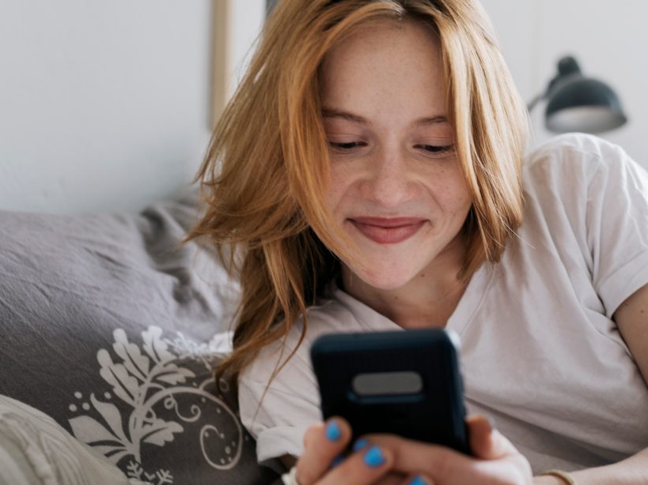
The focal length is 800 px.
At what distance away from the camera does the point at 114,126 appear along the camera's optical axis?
1.47 metres

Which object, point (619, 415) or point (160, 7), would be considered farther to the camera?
point (160, 7)

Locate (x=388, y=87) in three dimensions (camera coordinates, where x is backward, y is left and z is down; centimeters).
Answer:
(-89, -7, -17)

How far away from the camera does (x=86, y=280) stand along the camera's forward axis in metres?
1.00

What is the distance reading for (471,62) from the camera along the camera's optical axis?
0.93 meters

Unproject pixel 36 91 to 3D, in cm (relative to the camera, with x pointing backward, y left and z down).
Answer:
(-130, 45, -24)

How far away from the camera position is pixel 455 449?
570mm

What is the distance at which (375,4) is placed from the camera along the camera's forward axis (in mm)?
916

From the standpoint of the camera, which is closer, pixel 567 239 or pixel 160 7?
pixel 567 239

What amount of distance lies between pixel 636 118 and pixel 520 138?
6.35ft

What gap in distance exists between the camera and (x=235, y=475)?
3.11 ft

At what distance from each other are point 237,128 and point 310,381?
13.1 inches

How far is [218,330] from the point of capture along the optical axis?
119 centimetres

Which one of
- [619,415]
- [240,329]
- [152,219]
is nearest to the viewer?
[619,415]

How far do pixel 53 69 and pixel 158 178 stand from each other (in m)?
0.32

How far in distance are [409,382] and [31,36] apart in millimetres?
994

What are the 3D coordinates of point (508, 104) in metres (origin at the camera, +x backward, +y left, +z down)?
(-0.99, -0.23, -0.17)

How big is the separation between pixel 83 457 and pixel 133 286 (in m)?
0.32

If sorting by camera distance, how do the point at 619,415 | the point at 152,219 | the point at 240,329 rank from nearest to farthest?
the point at 619,415 < the point at 240,329 < the point at 152,219

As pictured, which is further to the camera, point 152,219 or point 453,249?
point 152,219

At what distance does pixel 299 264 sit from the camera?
110cm

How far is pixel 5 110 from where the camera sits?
4.09 feet

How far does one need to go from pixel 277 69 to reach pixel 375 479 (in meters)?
0.55
